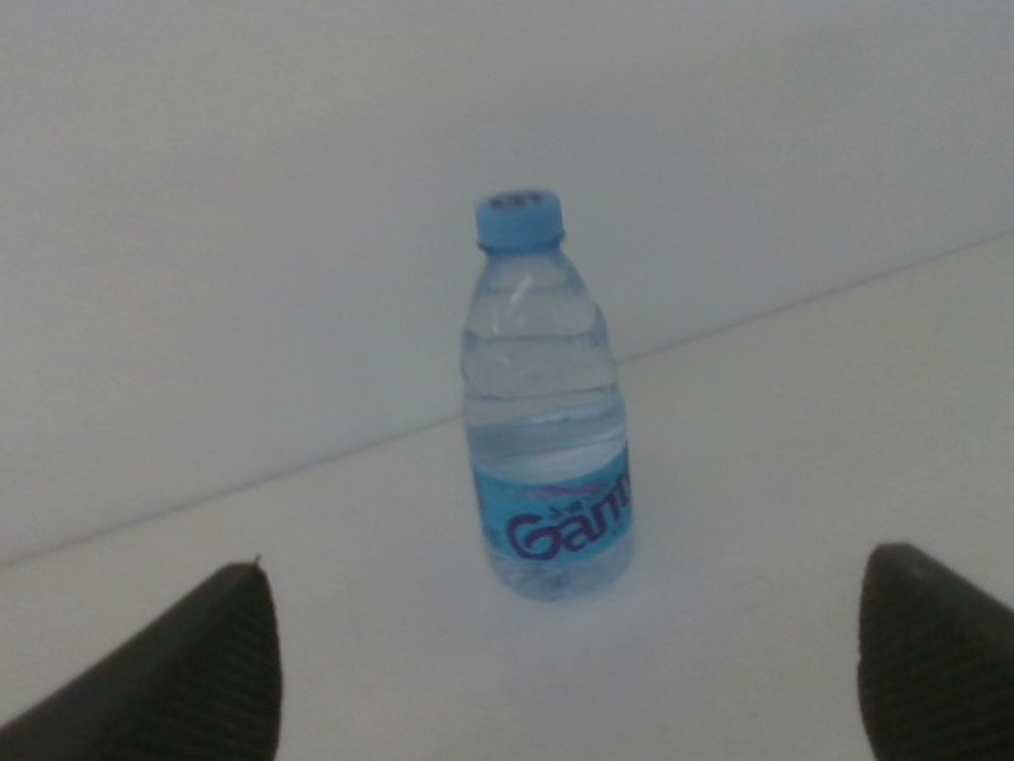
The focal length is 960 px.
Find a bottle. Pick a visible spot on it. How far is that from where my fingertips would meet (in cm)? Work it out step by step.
Where the fingertips would meet: at (567, 629), depth ≈ 11.9 cm
Bottle: at (546, 413), depth ≈ 36.1 cm
Forward = object depth - fingertip depth = 36.1 - 11.9 = 24.2 cm
Right of the fingertips ≈ 0.0 cm
Down from the fingertips ≈ -1.8 cm
Straight-line distance = √(forward² + right² + down²) = √(24.2² + 0.0² + (-1.8)²) = 24.3 cm
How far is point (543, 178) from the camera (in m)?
0.526
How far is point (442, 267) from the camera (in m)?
0.519
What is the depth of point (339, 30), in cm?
44.7
